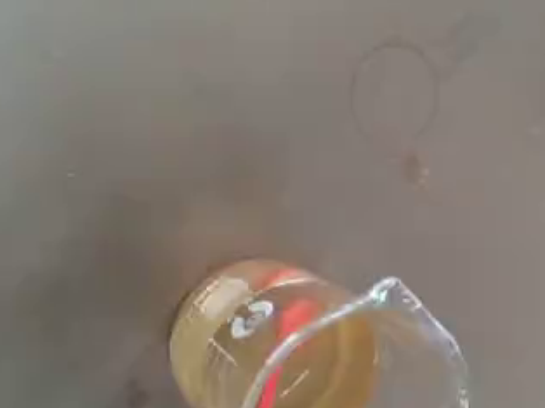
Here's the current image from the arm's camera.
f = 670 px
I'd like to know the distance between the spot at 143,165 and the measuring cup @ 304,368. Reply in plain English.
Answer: The 3D distance between the spot at 143,165 and the measuring cup @ 304,368 comes to 9.5 cm.
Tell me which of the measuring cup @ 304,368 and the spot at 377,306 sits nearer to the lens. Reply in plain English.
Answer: Of the spot at 377,306 and the measuring cup @ 304,368, the one nearer the lens is the spot at 377,306.
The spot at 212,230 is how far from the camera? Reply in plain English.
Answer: Seen from the camera, the spot at 212,230 lies at a depth of 26.2 cm.
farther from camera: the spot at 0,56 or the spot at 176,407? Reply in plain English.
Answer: Looking at the spot at 0,56 and the spot at 176,407, the one further back is the spot at 176,407.
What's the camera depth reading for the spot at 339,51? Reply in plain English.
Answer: In camera coordinates, the spot at 339,51 has a depth of 27.2 cm.
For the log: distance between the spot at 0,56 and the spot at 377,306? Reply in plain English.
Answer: The straight-line distance between the spot at 0,56 and the spot at 377,306 is 14.6 cm.
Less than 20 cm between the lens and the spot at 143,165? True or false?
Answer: false
